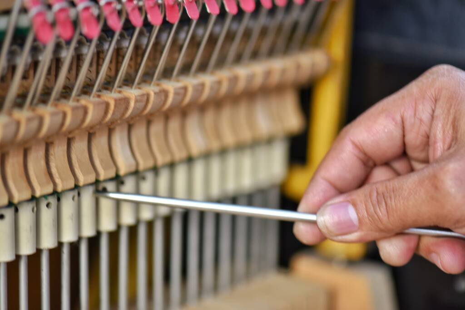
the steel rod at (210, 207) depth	21.6in
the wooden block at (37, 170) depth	21.2in
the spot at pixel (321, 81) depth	29.0in
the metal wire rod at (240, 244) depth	28.8in
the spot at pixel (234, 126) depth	26.6in
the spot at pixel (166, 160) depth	24.4in
